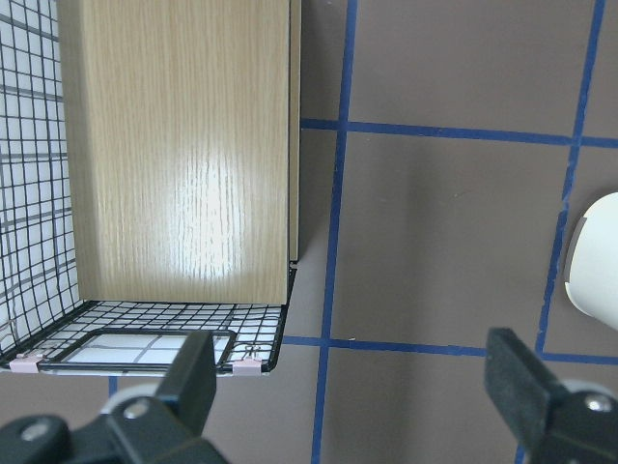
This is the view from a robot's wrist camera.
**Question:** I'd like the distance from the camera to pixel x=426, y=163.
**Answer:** The depth is 0.468 meters.

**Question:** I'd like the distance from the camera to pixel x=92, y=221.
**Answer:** The depth is 0.408 meters.

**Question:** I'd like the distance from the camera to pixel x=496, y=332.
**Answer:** The depth is 0.134 meters.

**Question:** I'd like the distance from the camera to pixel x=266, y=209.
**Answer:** The depth is 0.436 meters.

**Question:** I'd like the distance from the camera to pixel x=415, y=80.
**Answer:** The depth is 0.459 meters.

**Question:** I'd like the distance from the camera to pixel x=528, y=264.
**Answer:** The depth is 0.478 meters.

